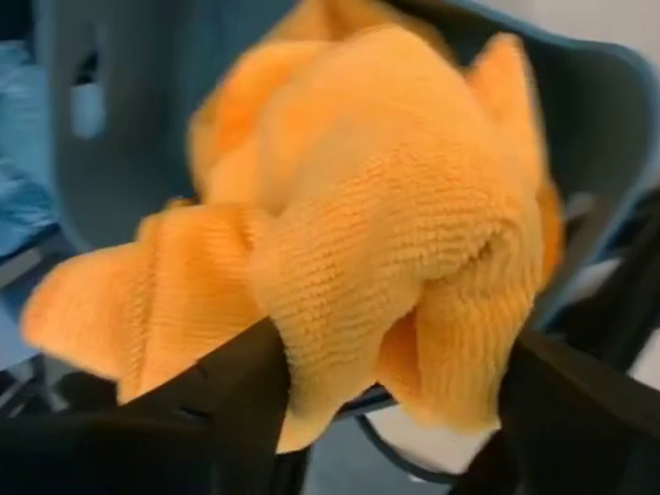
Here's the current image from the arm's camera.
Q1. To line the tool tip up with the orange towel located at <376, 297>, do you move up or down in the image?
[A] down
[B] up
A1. B

